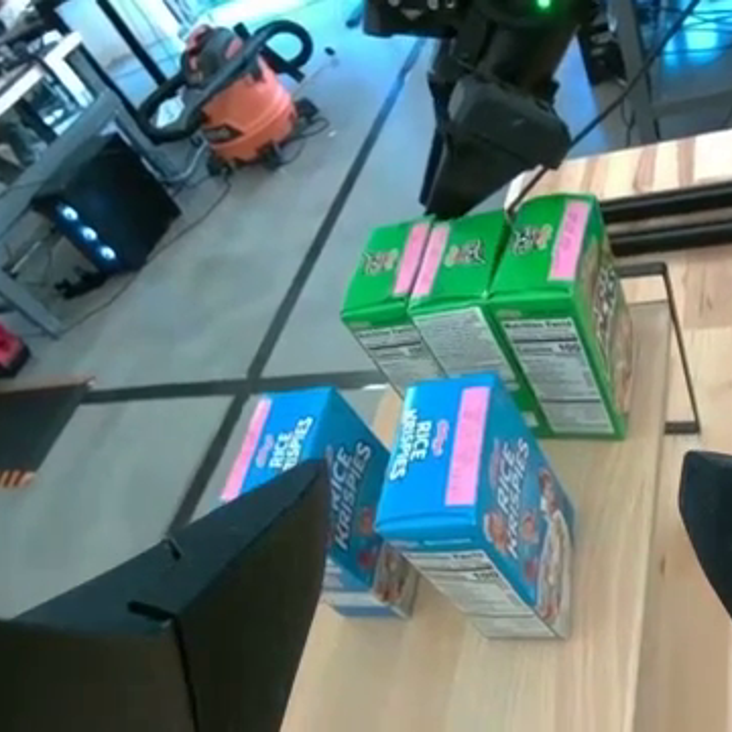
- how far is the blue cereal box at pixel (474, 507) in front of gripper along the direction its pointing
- Around 11.7 cm forward.
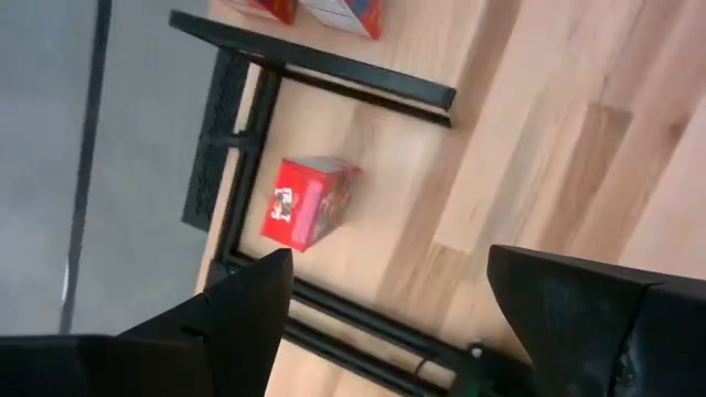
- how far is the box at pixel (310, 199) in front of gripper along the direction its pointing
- Around 18.7 cm forward.
